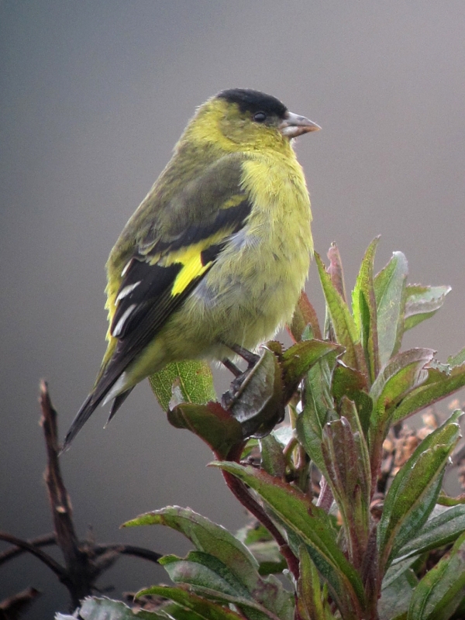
> Distance of the green leaf at (308, 533) from the lens? [centimeters]
31.9 centimeters
